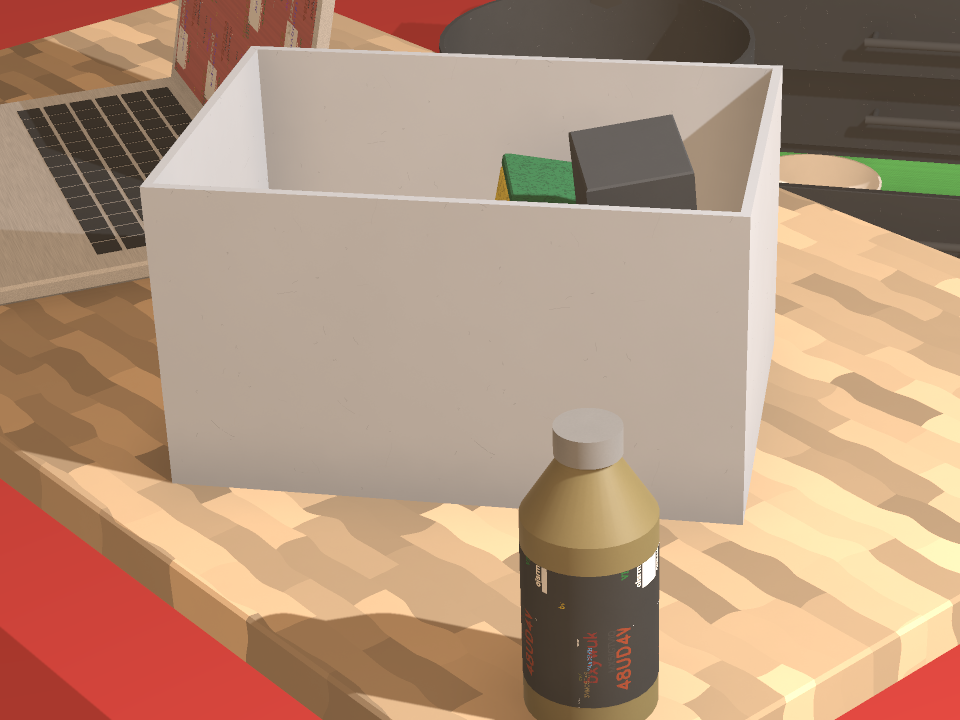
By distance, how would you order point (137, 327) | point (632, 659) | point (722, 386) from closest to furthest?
point (632, 659) → point (722, 386) → point (137, 327)

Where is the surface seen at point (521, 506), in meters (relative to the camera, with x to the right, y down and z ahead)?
(0.018, 0.063, 0.995)

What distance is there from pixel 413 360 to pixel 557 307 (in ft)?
0.266

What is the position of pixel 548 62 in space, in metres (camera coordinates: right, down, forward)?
(0.038, -0.164, 1.274)

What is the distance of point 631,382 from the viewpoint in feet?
3.723

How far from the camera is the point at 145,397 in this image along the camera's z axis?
130.0cm

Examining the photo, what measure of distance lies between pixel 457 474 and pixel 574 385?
83mm

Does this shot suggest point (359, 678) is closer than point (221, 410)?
Yes

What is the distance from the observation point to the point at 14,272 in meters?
1.423

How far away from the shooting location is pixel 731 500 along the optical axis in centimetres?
115.5

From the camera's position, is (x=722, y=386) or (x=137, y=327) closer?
(x=722, y=386)

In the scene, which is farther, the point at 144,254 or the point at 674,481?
the point at 144,254

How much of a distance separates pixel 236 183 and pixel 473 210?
219mm

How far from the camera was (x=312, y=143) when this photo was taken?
4.346 feet

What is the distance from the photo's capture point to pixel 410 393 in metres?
1.162

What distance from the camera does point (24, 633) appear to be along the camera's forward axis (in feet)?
8.147

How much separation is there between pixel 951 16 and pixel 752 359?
169.8 cm

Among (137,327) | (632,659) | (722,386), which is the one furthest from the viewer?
(137,327)

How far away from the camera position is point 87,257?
1.439 m

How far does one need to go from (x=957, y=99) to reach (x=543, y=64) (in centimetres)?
168.2

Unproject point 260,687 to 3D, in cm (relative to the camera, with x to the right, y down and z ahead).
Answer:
(-22.7, 33.8, 238.2)

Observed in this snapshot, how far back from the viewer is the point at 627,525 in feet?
3.187

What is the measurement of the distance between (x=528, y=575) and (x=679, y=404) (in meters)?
0.178
